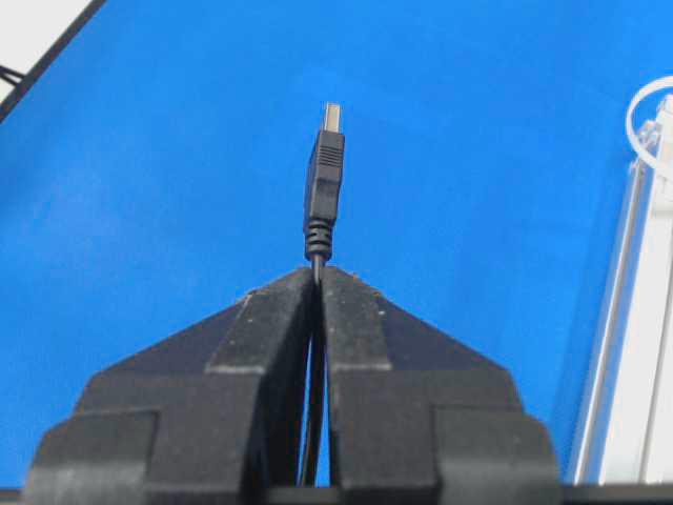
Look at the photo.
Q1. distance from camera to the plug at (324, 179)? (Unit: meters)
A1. Depth: 0.167m.

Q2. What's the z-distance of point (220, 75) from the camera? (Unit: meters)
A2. It's roughly 0.319m from the lens.

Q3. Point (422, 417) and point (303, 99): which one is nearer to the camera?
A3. Point (422, 417).

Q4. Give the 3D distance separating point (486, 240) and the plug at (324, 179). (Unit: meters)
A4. They're about 0.138m apart.

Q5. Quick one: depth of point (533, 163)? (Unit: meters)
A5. Maybe 0.309m.

